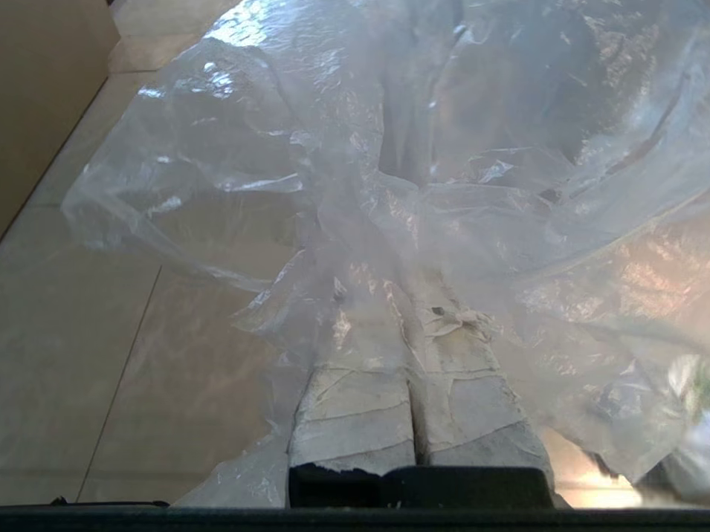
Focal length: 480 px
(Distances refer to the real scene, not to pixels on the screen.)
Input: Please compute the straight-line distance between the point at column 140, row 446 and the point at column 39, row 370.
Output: 26.9 centimetres.
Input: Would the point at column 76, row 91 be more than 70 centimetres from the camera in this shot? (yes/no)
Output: Yes.
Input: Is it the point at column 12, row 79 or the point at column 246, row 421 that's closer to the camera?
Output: The point at column 246, row 421.
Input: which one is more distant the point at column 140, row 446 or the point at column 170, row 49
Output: The point at column 170, row 49.
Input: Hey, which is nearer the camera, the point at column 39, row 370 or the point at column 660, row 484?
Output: The point at column 660, row 484.
